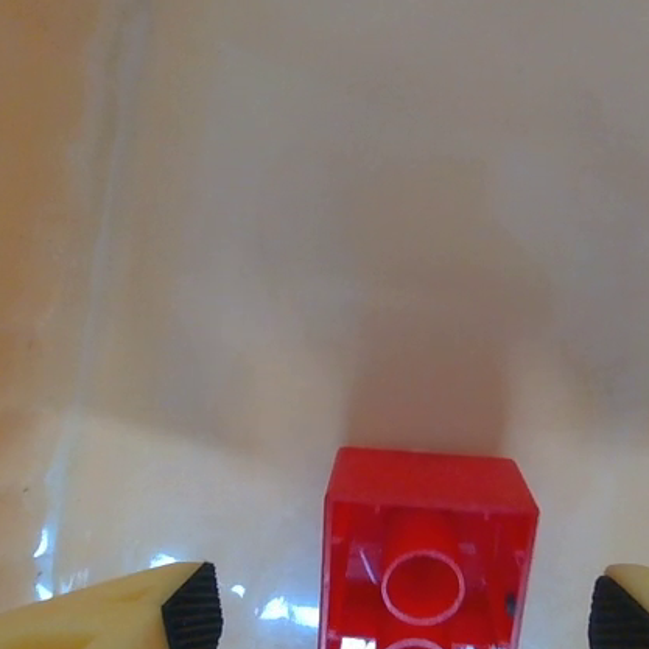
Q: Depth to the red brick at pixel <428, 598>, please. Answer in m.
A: 0.10 meters
